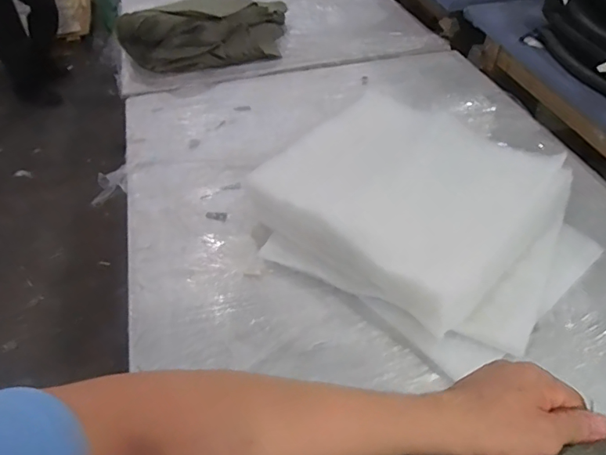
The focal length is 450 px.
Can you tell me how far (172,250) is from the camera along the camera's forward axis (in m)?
1.025

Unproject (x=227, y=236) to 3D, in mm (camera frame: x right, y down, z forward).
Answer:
(-175, 21, 1043)

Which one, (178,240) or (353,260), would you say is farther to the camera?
(178,240)

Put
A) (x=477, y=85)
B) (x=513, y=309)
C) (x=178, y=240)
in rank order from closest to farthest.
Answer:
1. (x=513, y=309)
2. (x=178, y=240)
3. (x=477, y=85)

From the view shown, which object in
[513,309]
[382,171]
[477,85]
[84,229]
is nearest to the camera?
[513,309]

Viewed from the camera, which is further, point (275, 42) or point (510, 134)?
point (275, 42)

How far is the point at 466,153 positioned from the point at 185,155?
730 mm

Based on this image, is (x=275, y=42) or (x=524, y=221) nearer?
(x=524, y=221)

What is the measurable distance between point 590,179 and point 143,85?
1.340m

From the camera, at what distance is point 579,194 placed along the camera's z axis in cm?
111.5

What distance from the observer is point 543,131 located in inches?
52.46

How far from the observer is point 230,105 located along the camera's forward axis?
1.420 meters

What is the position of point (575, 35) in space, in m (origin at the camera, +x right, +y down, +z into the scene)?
(0.729, -0.516, 1.218)

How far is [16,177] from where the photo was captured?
214.7cm

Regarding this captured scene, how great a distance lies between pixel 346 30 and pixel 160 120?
2.944 feet

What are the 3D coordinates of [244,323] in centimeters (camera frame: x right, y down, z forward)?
(-11.4, 18.5, 88.6)

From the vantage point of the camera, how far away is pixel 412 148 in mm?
1003

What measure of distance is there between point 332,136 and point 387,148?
132 millimetres

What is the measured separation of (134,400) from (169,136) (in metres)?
1.099

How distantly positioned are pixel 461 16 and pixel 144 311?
1503 mm

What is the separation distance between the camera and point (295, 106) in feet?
4.528

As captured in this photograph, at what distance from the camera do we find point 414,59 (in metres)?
1.607

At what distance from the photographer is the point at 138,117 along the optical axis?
54.26 inches
